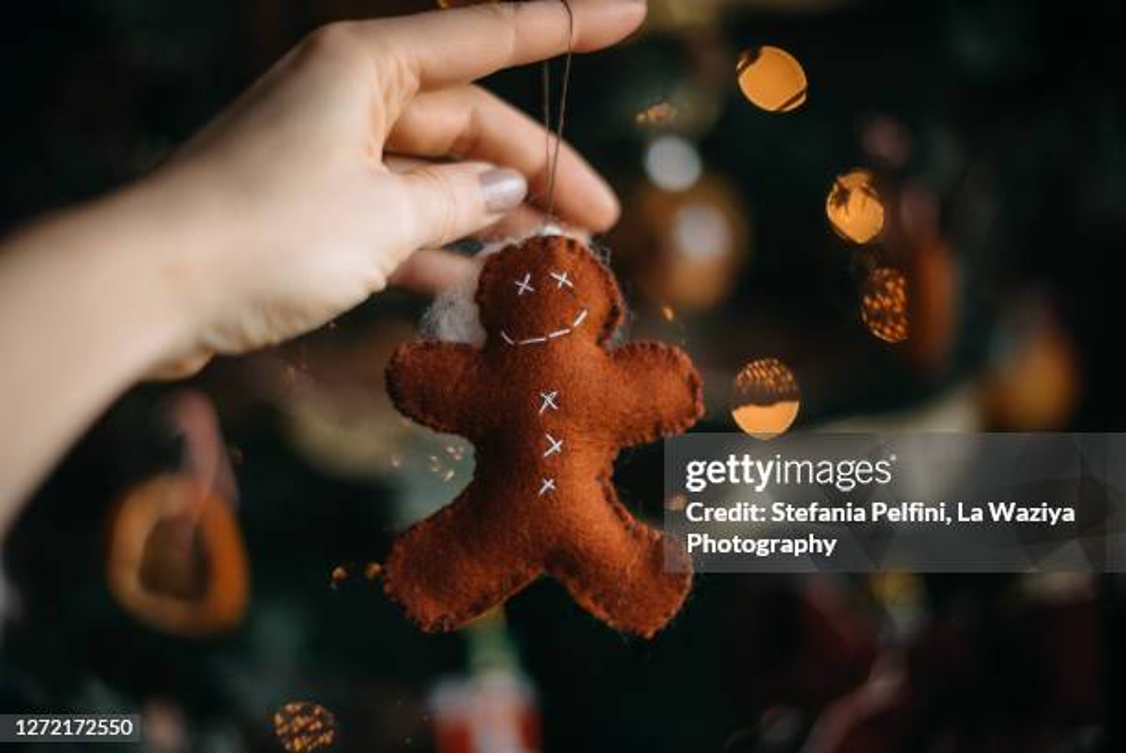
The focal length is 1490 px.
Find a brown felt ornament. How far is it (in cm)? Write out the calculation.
Position in the image: (543, 450)
Edge pixels: (528, 582), (558, 236)
Apparent size = √((558 − 528)² + (582 − 236)²) = 347 px
Physical size ≈ 8.8 cm
Distance = focal length × physical size / apparent size = 1490 × 8.8 / 347 = 37.8 cm
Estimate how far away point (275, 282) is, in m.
0.37
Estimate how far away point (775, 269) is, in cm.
47.8
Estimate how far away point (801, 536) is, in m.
0.46
